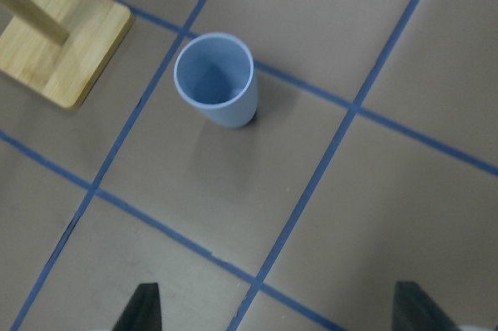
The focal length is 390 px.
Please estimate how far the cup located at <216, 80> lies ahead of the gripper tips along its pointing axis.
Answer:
32.5 centimeters
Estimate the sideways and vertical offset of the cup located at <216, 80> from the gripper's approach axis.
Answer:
5.5 centimeters to the left, 11.2 centimeters up
